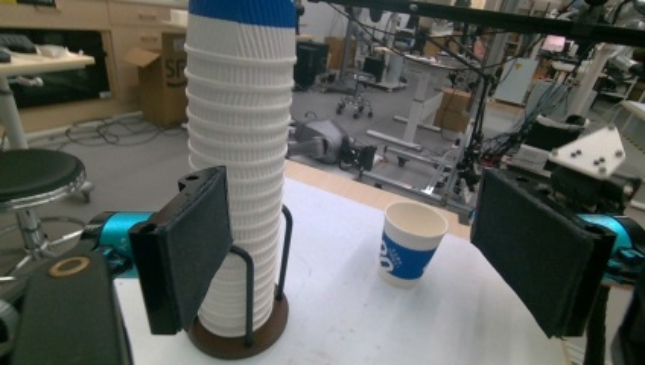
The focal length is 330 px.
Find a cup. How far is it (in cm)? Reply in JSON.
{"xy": [416, 225], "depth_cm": 42.0}
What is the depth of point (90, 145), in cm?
202.8
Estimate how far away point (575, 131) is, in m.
2.376
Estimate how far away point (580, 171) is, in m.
0.303
